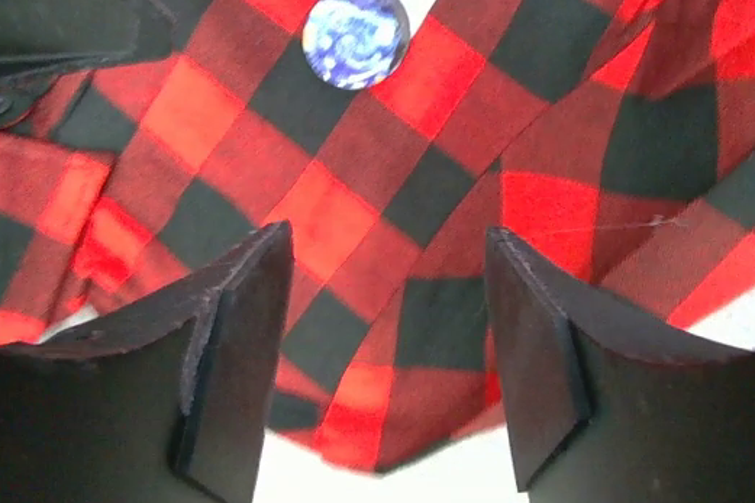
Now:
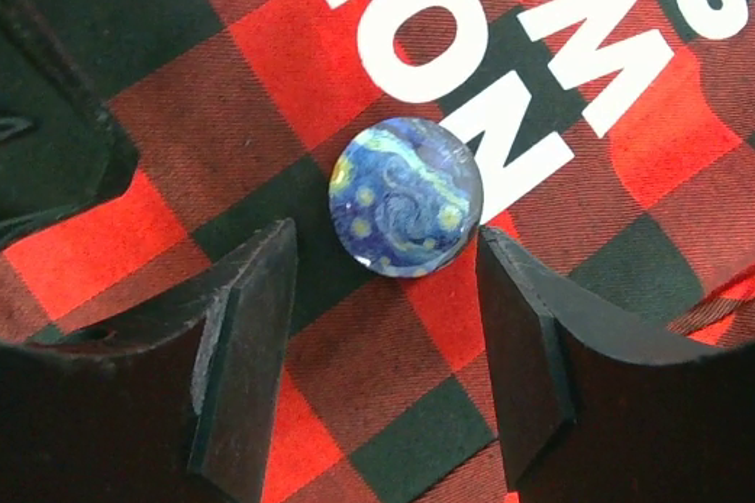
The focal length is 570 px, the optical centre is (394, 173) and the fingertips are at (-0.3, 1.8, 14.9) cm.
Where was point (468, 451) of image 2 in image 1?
[461, 194]
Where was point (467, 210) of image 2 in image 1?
[396, 25]
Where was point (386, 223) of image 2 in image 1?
[344, 54]
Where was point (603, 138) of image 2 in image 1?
out of view
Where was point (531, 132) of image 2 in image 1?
out of view
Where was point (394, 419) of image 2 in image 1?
[403, 183]
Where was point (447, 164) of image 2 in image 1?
[372, 2]
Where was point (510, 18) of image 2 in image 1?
out of view
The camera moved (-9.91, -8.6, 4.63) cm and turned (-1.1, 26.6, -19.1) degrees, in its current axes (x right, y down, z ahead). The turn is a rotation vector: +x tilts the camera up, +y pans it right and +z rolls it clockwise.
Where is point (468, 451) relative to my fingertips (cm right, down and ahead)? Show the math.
In image 1: (461, 194)
Lens distortion: small
With the camera's turn undone = (461, 194) rotated by (1.1, -26.6, 19.1) degrees = (183, 160)
Disparity in y = 160 - 451 = -291 px
Pixels from centre = 160 - 173 = -13 px
Depth = (focal length × move down - pixels from centre × move ahead) / disparity = (570 × (-8.6) - (-13) × 4.63) / (-291) = (-4902 - (-60.19)) / (-291) = -4841.81 / (-291) = 16.6 cm
Right of the camera = (x - centre x) × depth / focal length = (468 - 394) × 16.6 / 570 = 2.2 cm
Down from the camera = (y - centre y) × depth / focal length = (451 - 173) × 16.6 / 570 = 8.1 cm
Offset = (right, down, depth) - fingertips = (2.2, 8.1, 16.6) - (-0.3, 1.8, 14.9) = (2.5, 6.3, 1.7) cm
Between the fingers? no
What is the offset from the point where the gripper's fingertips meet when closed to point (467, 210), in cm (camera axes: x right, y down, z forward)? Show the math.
In image 1: (396, 25)
Lens distortion: small
With the camera's turn undone = (396, 25) rotated by (1.1, -26.6, 19.1) degrees = (175, -38)
Disparity in x = 175 - 467 = -292 px
Pixels from centre = 175 - 394 = -219 px
Depth = (focal length × move right - pixels from centre × move ahead) / disparity = (570 × (-9.91) - (-219) × 4.63) / (-292) = (-5648.7 - (-1013.97)) / (-292) = -4634.73 / (-292) = 15.9 cm
Right of the camera = (x - centre x) × depth / focal length = (467 - 394) × 15.9 / 570 = 2.0 cm
Down from the camera = (y - centre y) × depth / focal length = (210 - 173) × 15.9 / 570 = 1.0 cm
Offset = (right, down, depth) - fingertips = (2.0, 1.0, 15.9) - (-0.3, 1.8, 14.9) = (2.3, -0.8, 1.0) cm
Between the fingers? maybe
